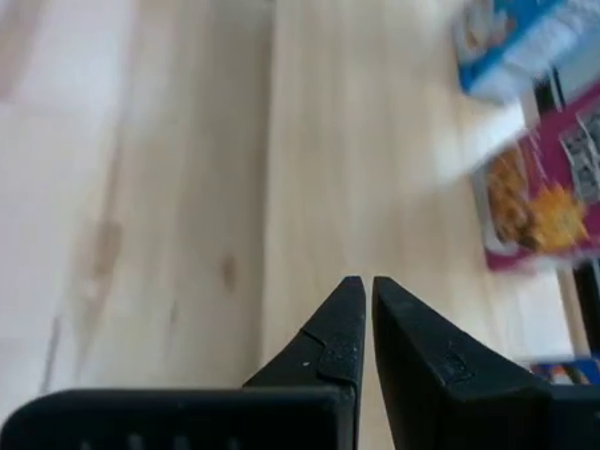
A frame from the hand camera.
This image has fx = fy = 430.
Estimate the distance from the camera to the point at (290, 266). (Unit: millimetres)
226
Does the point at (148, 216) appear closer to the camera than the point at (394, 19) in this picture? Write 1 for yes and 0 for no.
1
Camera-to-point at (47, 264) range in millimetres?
236
